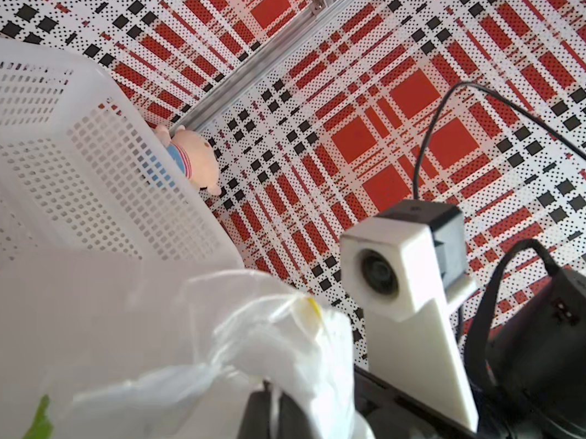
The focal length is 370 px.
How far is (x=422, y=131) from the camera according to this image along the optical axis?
727 mm

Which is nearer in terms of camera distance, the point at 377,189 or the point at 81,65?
the point at 81,65

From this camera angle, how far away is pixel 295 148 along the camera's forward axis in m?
0.799

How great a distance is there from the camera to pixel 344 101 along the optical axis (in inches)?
30.35

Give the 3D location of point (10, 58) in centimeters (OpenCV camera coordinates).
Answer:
(-28.6, -15.2, 35.0)

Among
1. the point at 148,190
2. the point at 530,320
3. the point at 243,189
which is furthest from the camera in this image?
the point at 243,189

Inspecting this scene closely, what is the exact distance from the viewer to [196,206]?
527mm

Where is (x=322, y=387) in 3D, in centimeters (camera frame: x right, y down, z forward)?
(0.7, 3.9, 9.5)

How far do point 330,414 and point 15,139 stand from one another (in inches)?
19.60

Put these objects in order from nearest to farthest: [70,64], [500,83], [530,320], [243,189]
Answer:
[530,320], [70,64], [500,83], [243,189]

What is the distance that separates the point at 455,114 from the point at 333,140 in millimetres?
232

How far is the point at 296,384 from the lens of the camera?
0.095 metres

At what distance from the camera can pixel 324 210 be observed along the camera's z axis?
78.0 centimetres

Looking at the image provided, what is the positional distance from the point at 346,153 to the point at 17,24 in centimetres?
58.4

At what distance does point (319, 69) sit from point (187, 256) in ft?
1.576

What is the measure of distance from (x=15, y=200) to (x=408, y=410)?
300 mm

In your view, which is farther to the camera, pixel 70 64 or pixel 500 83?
pixel 500 83

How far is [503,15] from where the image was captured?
0.689 m

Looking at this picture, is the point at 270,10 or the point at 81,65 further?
the point at 270,10

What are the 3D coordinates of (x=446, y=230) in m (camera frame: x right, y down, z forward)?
(0.059, 0.004, 0.149)

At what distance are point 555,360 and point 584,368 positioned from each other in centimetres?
1.1

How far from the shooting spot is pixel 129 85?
0.679 metres

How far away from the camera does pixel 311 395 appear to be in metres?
0.093
